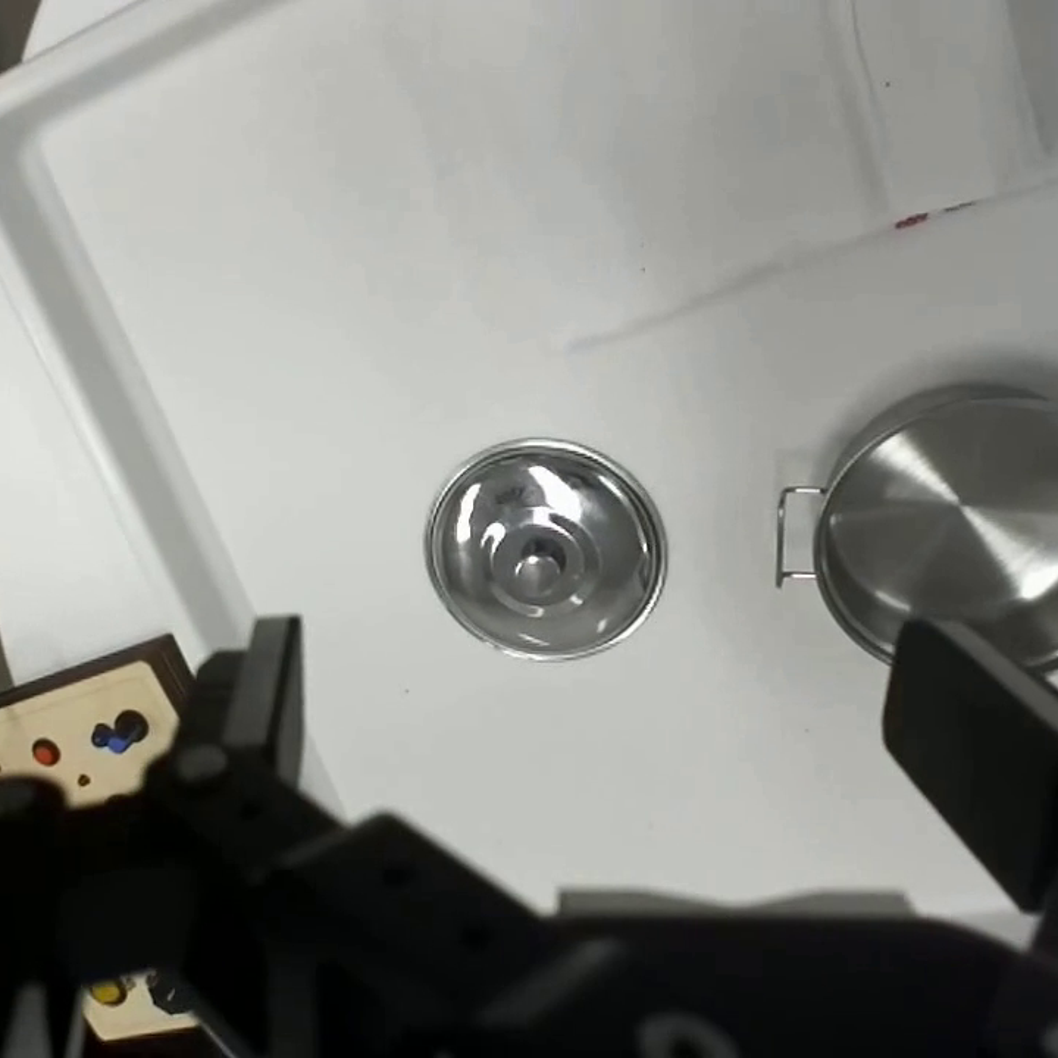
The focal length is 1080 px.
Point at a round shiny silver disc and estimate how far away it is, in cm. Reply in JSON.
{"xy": [545, 541], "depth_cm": 41.7}
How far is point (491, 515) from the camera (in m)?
0.419
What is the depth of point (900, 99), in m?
0.319
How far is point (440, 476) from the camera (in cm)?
42.0
